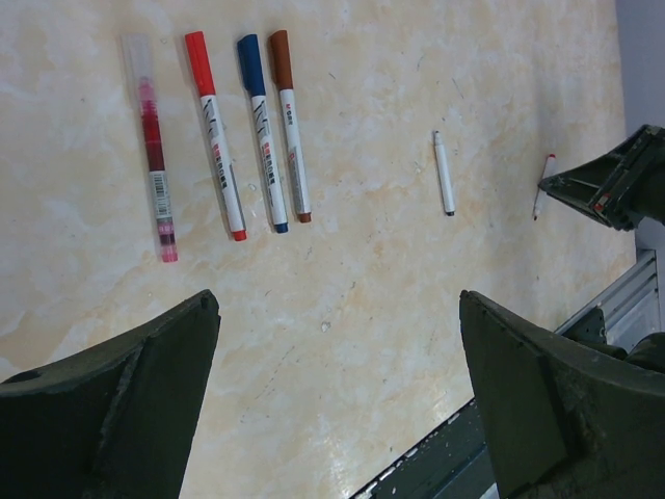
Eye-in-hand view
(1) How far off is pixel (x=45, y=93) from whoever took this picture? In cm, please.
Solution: It's roughly 22.8 cm from the lens.
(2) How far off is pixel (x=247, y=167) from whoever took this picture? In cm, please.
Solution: It's roughly 29.6 cm from the lens.
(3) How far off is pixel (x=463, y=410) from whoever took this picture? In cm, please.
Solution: It's roughly 44.9 cm from the lens.
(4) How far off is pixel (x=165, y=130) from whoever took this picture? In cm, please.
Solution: It's roughly 26.3 cm from the lens.
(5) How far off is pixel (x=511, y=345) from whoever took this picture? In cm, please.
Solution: It's roughly 10.3 cm from the lens.
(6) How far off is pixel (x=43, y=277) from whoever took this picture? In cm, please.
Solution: It's roughly 23.3 cm from the lens.
